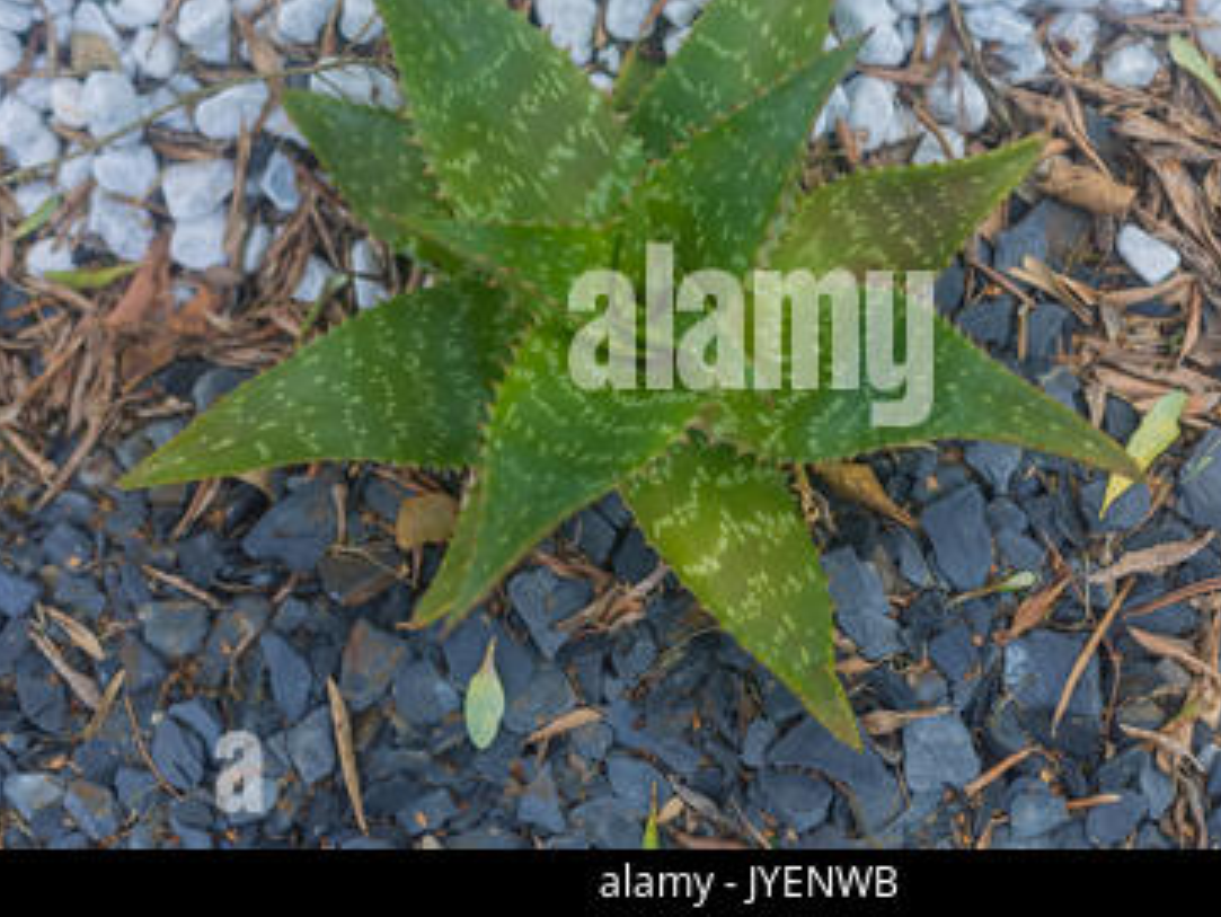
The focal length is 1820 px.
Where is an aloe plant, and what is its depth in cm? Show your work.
Position in the image: (586, 208)
Edges: (302, 133), (1127, 458)
Apparent size = sqrt((1127 - 302)**2 + (458 - 133)**2) = 887 px
Actual size ~ 38.1 cm
Depth = focal length * actual size / apparent size = 1820 * 38.1 / 887 = 78.2 cm
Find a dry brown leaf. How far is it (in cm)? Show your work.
Position in the image: (1151, 560)
Edges: (1090, 580), (1212, 536)
Apparent size = sqrt((1212 - 1090)**2 + (580 - 536)**2) = 130 px
Actual size ~ 6.3 cm
Depth = focal length * actual size / apparent size = 1820 * 6.3 / 130 = 88.2 cm
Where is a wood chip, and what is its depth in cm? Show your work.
Position in the image: (346, 752)
Edges: (333, 678), (363, 834)
Apparent size = sqrt((363 - 333)**2 + (834 - 678)**2) = 159 px
Actual size ~ 7.7 cm
Depth = focal length * actual size / apparent size = 1820 * 7.7 / 159 = 88.1 cm
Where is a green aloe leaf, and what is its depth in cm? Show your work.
Position in the image: (948, 417)
Edges: (718, 414), (1134, 461)
Apparent size = sqrt((1134 - 718)**2 + (461 - 414)**2) = 419 px
Actual size ~ 17.1 cm
Depth = focal length * actual size / apparent size = 1820 * 17.1 / 419 = 74.3 cm
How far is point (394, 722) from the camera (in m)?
0.885
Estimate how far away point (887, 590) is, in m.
0.884
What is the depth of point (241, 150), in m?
0.917
